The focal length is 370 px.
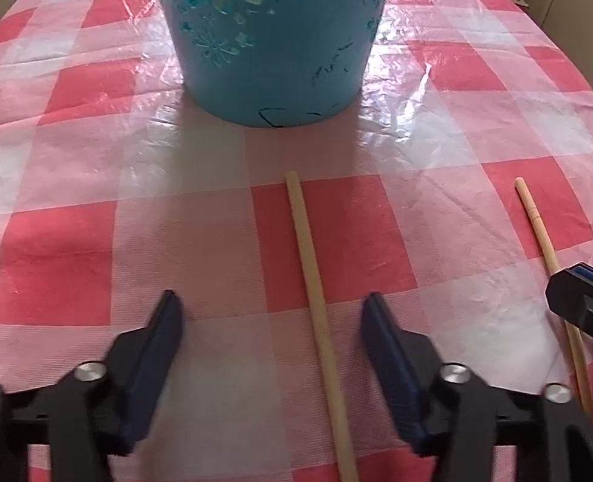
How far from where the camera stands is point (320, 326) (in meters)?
0.127

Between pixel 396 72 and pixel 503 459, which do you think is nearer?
pixel 503 459

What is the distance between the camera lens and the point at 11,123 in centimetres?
16.1

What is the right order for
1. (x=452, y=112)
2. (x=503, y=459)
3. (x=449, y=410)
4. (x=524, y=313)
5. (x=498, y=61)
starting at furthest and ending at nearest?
(x=498, y=61)
(x=452, y=112)
(x=524, y=313)
(x=503, y=459)
(x=449, y=410)

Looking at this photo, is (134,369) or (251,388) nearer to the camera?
(134,369)

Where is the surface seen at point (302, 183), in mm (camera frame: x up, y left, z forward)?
(24, -3, 157)

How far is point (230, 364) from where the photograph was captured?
4.64 inches

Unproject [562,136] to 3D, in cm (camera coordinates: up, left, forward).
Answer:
(6.0, -16.9, 18.4)

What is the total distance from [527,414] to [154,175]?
159 mm

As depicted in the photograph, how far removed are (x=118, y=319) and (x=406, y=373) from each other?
9.7cm

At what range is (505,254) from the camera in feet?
0.472

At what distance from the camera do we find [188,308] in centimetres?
12.6

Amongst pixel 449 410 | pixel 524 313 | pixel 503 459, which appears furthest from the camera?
pixel 524 313

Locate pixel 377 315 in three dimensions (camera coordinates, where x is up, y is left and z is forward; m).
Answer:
(-0.023, -0.024, 0.110)

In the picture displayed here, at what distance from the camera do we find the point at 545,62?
0.223 meters

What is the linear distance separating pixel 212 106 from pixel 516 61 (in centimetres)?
22.2

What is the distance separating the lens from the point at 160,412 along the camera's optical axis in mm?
107

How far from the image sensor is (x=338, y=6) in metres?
0.117

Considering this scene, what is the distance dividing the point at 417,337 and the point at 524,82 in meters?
0.213

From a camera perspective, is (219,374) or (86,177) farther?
(86,177)

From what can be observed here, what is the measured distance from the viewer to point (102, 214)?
141 millimetres

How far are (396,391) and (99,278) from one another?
0.360 ft

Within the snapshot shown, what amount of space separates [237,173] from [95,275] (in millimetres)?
73
